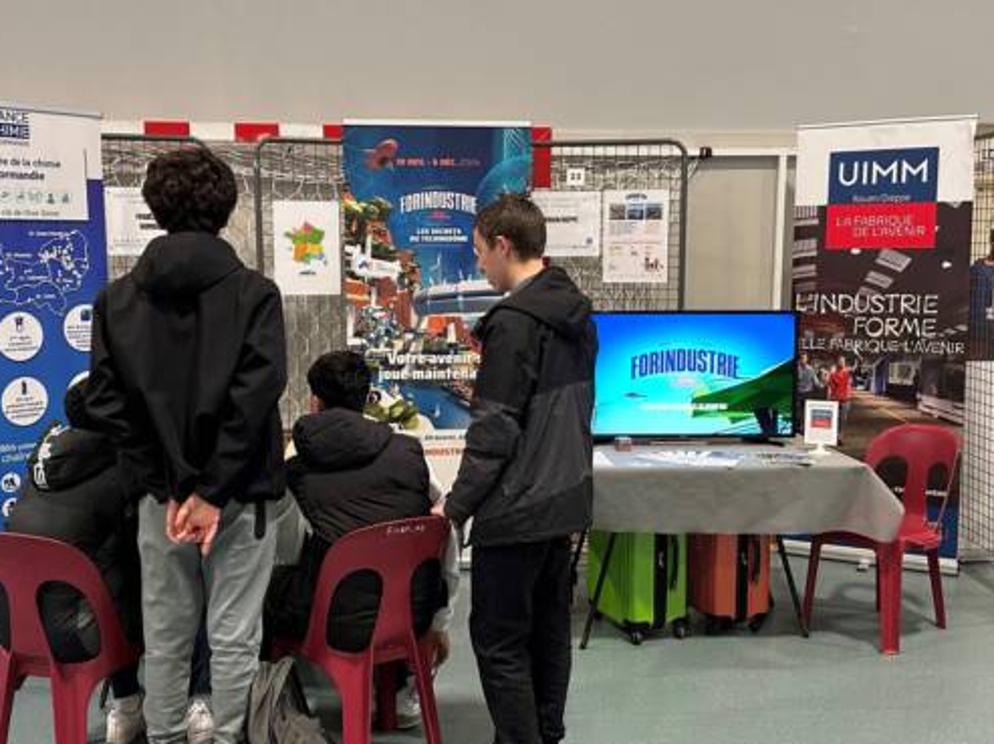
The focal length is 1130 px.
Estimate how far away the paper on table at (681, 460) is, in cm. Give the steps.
Opposite edges: (636, 458), (740, 459)
Actual size ≈ 36.1 cm
Size in pixels = sqrt((740 - 636)^2 + (459 - 458)^2) = 104 px
Depth = focal length * actual size / size in pixels = 1130 * 36.1 / 104 = 392.2 cm
